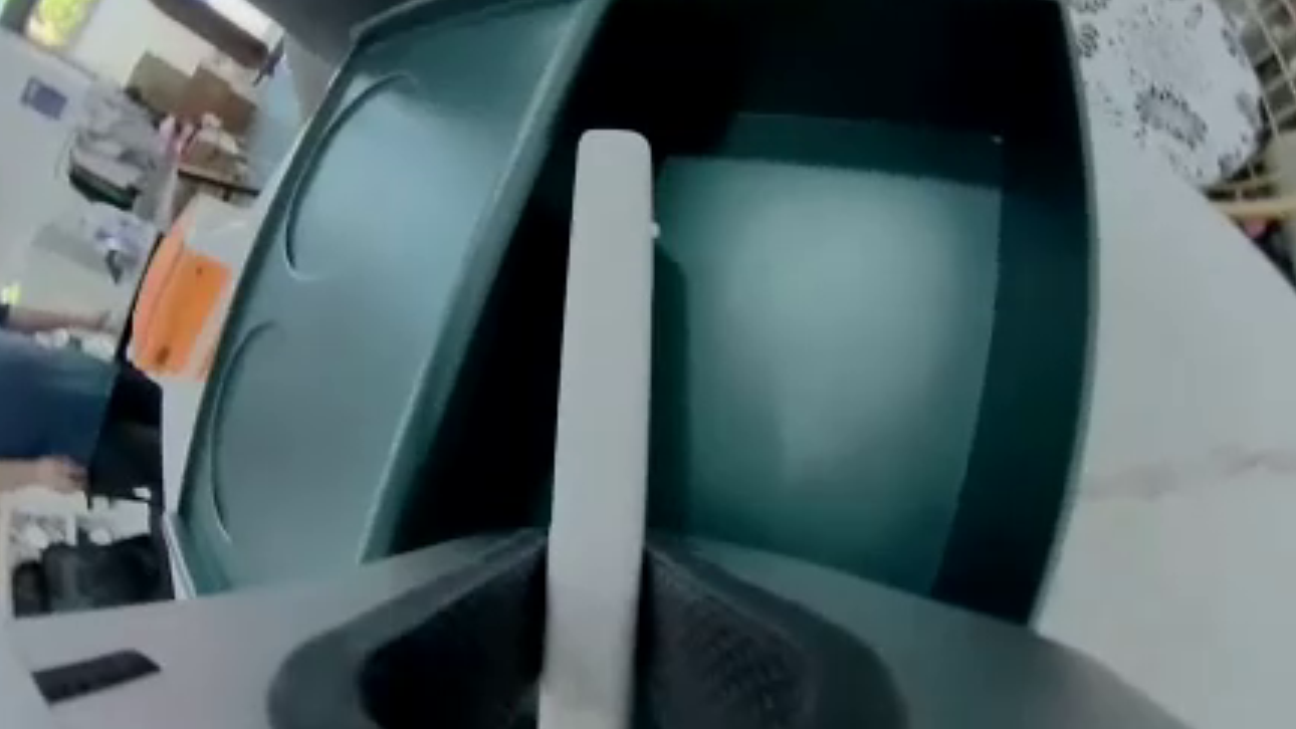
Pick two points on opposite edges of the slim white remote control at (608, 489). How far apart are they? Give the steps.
Real size ≈ 2.0 cm
Edges: (553, 487), (646, 492)
Size in the image = √((646 - 553)² + (492 - 487)²) = 93 px
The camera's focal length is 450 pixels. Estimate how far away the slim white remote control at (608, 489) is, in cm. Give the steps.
Distance = focal length · real size / size in the image = 450 · 2.0 / 93 = 9.7 cm
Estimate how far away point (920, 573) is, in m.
0.091
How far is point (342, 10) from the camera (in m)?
0.198
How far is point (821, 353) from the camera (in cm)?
11.8
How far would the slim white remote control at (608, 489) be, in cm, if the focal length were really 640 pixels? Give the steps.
Distance = focal length · real size / size in the image = 640 · 2.0 / 93 = 13.8 cm
